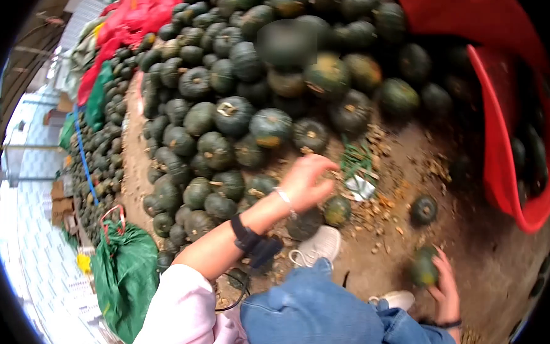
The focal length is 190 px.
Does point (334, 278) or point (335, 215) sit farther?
point (334, 278)

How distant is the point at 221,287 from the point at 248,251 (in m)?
0.521

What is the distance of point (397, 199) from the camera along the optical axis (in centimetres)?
42.2

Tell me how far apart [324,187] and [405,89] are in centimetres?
30.5

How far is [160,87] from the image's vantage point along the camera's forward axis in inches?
23.25

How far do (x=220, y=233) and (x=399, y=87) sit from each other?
0.472 metres

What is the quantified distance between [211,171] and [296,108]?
1.009ft

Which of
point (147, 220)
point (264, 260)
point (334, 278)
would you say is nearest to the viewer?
point (264, 260)

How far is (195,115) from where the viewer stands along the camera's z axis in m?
0.504

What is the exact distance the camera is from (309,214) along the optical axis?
1.419 feet

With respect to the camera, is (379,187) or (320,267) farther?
(379,187)

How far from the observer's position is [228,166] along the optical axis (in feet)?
1.759

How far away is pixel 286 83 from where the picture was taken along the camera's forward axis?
0.403m

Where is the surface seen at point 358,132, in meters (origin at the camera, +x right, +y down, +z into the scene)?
(0.208, -0.098, 0.436)

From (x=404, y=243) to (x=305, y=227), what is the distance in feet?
0.968

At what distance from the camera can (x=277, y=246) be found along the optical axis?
1.037 feet

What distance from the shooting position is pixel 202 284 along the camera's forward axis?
237mm

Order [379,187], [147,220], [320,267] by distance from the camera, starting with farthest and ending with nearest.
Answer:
[147,220]
[379,187]
[320,267]

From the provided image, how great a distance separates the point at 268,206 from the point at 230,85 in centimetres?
37.4

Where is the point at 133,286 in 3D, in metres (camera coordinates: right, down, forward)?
(-0.641, 0.523, 0.564)

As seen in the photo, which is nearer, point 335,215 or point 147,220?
point 335,215

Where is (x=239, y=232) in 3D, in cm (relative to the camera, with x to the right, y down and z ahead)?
(-5.5, 9.3, 28.2)

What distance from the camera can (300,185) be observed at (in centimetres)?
30.7
